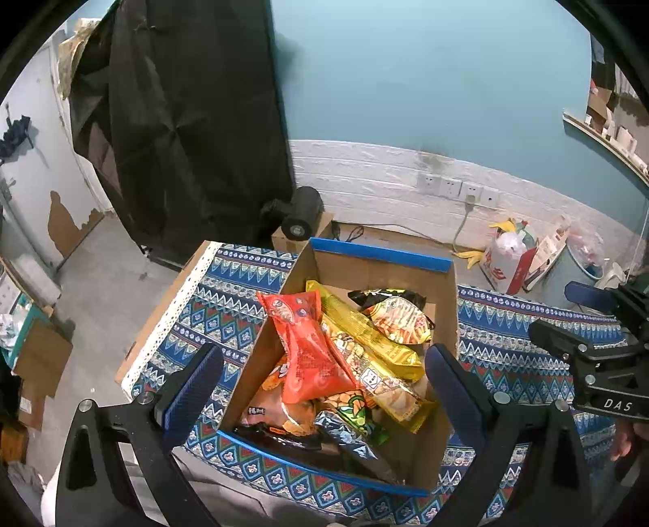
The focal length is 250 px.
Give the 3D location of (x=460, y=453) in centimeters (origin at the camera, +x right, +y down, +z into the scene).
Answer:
(18.5, 24.3, 23.0)

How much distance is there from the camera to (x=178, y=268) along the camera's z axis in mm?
1044

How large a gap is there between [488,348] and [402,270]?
0.204 metres

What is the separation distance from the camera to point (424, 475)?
18.3 centimetres

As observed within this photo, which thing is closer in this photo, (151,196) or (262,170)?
(151,196)

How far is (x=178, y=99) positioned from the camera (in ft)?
1.241

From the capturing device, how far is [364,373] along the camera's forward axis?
0.879ft

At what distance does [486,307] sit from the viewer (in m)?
0.378

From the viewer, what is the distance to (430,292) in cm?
37.8

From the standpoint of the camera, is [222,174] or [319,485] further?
[222,174]

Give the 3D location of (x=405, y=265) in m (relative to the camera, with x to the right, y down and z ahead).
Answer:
(0.122, -0.012, 0.355)

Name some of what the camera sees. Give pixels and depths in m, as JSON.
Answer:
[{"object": "blue-edged cardboard box", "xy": [381, 254], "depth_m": 0.357}, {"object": "round orange-and-yellow bag", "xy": [400, 320], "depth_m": 0.284}, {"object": "orange-red packet", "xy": [312, 349], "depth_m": 0.250}]

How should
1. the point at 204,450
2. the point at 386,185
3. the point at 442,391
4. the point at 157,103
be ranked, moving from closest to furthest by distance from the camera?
the point at 442,391 → the point at 204,450 → the point at 157,103 → the point at 386,185

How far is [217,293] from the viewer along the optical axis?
467 mm

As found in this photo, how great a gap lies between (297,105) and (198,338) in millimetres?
809

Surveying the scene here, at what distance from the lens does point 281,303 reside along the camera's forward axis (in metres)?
0.272

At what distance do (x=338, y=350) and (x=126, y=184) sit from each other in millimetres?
692

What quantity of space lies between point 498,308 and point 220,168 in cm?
72.1
